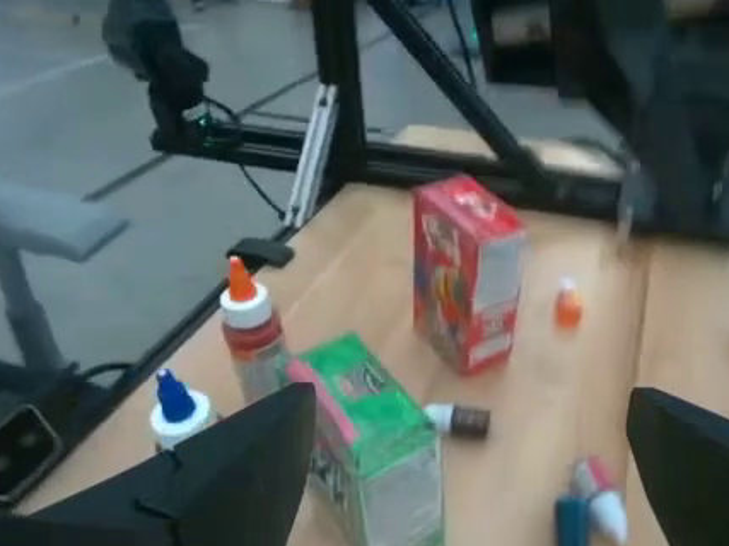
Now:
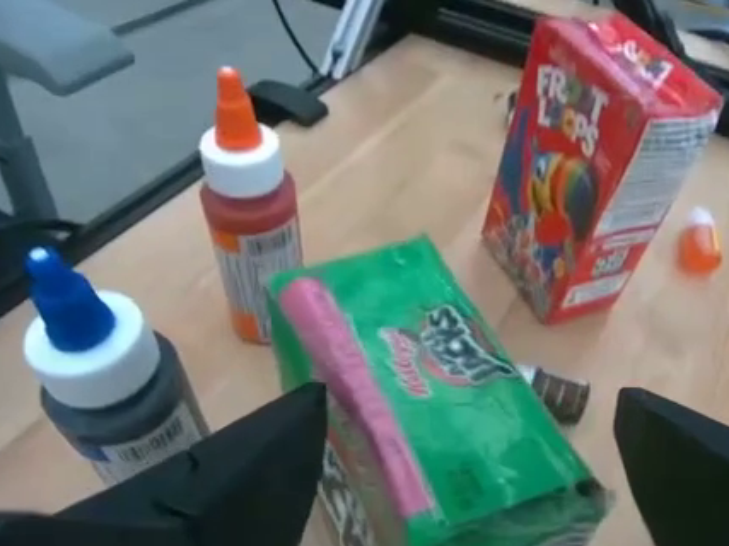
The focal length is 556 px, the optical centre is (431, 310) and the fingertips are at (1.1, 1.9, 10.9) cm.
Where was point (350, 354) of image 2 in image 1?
[321, 387]
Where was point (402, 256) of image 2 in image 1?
[342, 342]
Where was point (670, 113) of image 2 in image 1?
[494, 237]
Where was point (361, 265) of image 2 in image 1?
[323, 349]
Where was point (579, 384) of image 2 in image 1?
[483, 411]
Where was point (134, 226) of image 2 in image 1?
[168, 359]
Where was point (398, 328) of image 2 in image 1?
[343, 375]
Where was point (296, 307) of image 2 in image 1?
[293, 374]
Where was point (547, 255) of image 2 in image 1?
[452, 330]
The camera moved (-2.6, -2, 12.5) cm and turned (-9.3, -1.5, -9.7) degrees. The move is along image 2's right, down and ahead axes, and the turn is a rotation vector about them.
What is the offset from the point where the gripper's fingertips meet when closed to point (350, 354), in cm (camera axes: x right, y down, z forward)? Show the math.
Match in image 1: (321, 387)
Lens distortion: small
Without the rotation = (321, 387) rotated by (9.3, 1.5, 9.7) degrees = (333, 278)
Shift in y = 278 - 354 = -76 px
Pixels from centre = 278 - 310 = -32 px
Depth = (focal length × move down - pixels from centre × move ahead) / shift = (556 × (-2) - (-32) × 12.5) / (-76) = (-1112 - (-400)) / (-76) = -712 / (-76) = 9.4 cm
Right of the camera = (x - centre x) × depth / focal length = (350 - 431) × 9.4 / 556 = -1.4 cm
Down from the camera = (y - centre y) × depth / focal length = (354 - 310) × 9.4 / 556 = 0.7 cm
From the fingertips = (right, down, depth) - fingertips = (-1.4, 0.7, 9.4) - (1.1, 1.9, 10.9) = (-2.5, -1.2, -1.5) cm
If I closed now, would that point be between the fingertips? maybe
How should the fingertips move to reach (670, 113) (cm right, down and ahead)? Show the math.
Match in image 1: (494, 237)
Lens distortion: small
Without the rotation = (494, 237) rotated by (9.3, 1.5, 9.7) degrees = (531, 156)
Shift in x = 531 - 670 = -139 px
Pixels from centre = 531 - 431 = 100 px
Depth = (focal length × move right - pixels from centre × move ahead) / shift = (556 × (-2.6) - 100 × 12.5) / (-139) = (-1445.6 - 1250) / (-139) = -2695.6 / (-139) = 19.4 cm
Right of the camera = (x - centre x) × depth / focal length = (670 - 431) × 19.4 / 556 = 8.3 cm
Down from the camera = (y - centre y) × depth / focal length = (113 - 310) × 19.4 / 556 = -6.9 cm
From the fingertips = (right, down, depth) - fingertips = (8.3, -6.9, 19.4) - (1.1, 1.9, 10.9) = (7.2, -8.8, 8.5) cm
If I closed now, would that point be between the fingertips? no
